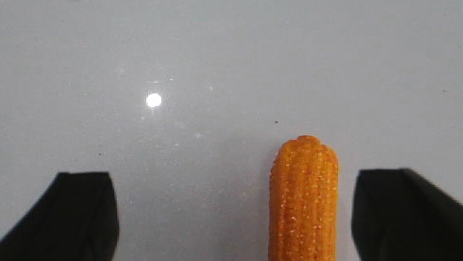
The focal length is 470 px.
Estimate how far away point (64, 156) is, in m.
0.37
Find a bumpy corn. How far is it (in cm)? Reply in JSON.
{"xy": [304, 171], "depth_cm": 31.4}
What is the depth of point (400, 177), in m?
0.10
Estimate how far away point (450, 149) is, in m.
0.37
